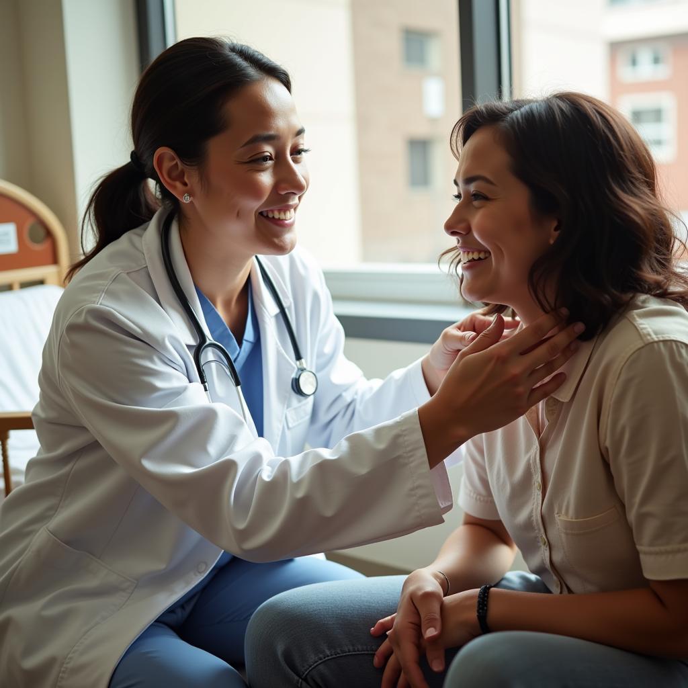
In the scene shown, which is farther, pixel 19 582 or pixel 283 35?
pixel 283 35

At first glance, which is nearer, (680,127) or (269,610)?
(269,610)

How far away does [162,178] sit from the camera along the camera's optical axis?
1492 millimetres

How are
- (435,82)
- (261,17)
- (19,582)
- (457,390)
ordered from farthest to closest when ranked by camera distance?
1. (435,82)
2. (261,17)
3. (19,582)
4. (457,390)

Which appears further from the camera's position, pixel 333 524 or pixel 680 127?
pixel 680 127

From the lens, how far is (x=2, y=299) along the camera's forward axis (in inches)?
92.0

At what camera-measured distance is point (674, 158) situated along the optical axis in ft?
7.30

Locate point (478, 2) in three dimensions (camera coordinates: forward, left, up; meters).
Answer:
(2.03, -0.32, 0.82)

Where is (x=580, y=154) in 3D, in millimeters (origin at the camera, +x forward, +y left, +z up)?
(1093, -305, 244)

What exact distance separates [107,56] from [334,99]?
4.14ft

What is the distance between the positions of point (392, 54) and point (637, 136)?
365cm

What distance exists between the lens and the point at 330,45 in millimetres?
3572

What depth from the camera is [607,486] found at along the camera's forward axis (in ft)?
3.43

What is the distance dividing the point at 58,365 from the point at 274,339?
42 cm

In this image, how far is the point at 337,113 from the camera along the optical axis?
12.3 ft

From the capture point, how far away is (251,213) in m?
1.46

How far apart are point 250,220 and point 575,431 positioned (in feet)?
2.22

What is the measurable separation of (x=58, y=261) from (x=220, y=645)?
1.64m

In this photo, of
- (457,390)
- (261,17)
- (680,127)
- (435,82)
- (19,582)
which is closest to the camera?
(457,390)

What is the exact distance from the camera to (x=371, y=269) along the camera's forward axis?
2555 mm

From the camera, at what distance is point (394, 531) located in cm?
114

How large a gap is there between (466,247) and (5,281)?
1771 millimetres

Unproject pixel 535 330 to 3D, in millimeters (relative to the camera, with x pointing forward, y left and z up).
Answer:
(1098, -249, 17)
